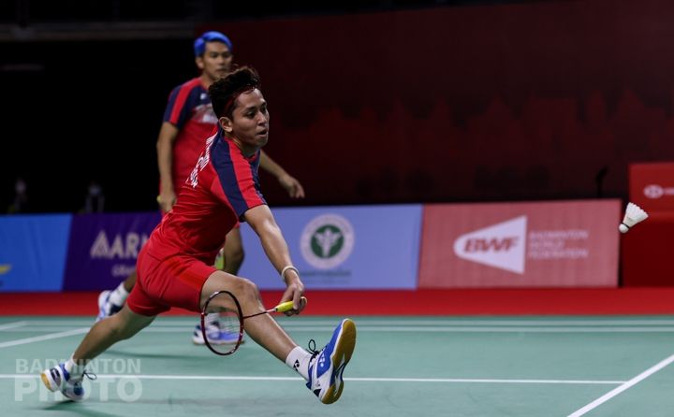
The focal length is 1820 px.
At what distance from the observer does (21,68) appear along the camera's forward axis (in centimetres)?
4192

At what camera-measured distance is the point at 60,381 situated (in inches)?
297

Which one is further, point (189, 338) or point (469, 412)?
point (189, 338)

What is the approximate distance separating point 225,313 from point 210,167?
56 cm

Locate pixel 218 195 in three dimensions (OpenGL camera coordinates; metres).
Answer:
(-0.43, 0.05, -6.64)

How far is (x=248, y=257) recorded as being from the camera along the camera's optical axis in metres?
19.1

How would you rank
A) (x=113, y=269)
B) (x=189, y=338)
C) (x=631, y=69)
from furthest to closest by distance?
(x=631, y=69)
(x=113, y=269)
(x=189, y=338)

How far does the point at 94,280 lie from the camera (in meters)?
19.6

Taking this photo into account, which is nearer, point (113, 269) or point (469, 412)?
point (469, 412)

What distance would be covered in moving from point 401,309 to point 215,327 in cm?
641

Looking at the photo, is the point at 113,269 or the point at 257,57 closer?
the point at 113,269

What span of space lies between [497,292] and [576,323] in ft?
15.7

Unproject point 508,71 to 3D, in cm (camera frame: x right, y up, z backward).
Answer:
(253, 202, -2683)

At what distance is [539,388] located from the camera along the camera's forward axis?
7.82 meters

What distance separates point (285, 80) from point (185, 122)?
1758 cm

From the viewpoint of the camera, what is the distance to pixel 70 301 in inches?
702

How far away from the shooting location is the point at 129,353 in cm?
1056

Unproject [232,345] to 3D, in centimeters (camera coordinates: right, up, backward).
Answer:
(-56, -74, -982)

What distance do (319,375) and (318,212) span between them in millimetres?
12442

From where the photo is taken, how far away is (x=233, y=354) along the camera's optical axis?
1018cm

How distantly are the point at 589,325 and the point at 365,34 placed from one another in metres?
15.8

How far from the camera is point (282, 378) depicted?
8703 mm

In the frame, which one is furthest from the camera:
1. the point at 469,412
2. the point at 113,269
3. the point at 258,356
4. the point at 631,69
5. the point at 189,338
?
the point at 631,69
